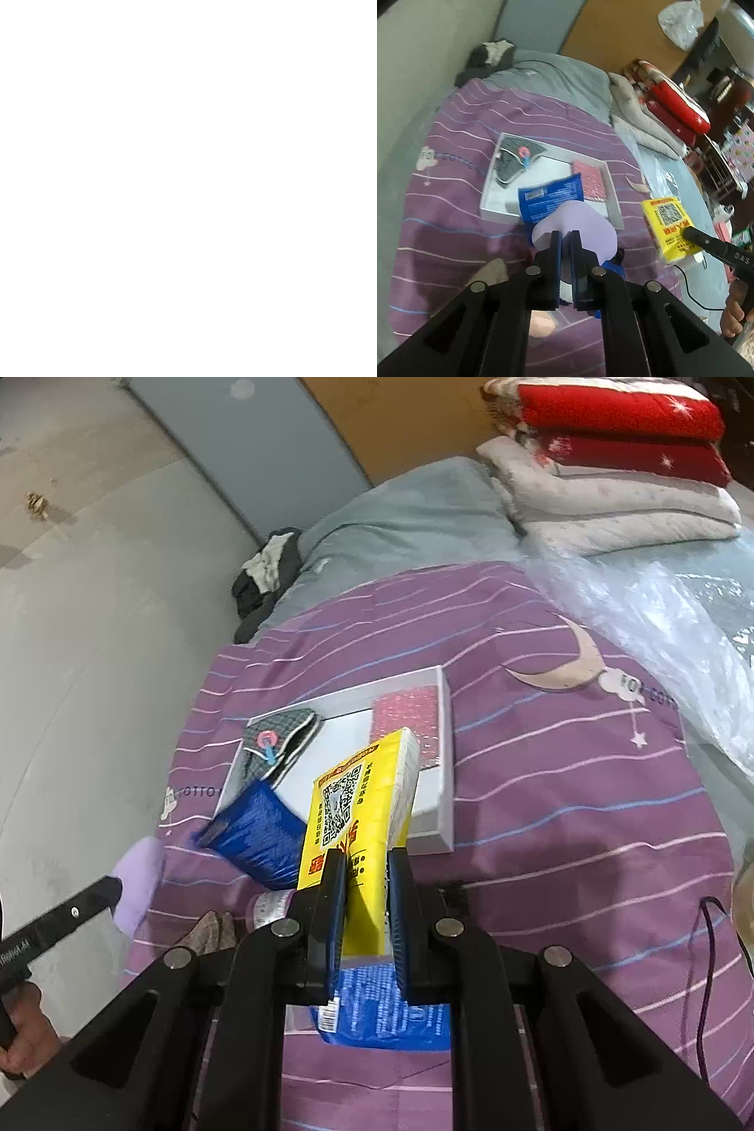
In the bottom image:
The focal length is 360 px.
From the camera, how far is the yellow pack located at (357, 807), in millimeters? Close to 135mm.
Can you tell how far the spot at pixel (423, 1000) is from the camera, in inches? About 2.5in.
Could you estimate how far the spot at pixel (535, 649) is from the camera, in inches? Roughly 12.9in.
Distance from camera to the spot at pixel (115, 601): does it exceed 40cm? yes
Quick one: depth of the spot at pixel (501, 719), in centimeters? I'd estimate 32.8cm.
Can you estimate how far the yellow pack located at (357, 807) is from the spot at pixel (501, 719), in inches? The distance is about 9.3in.
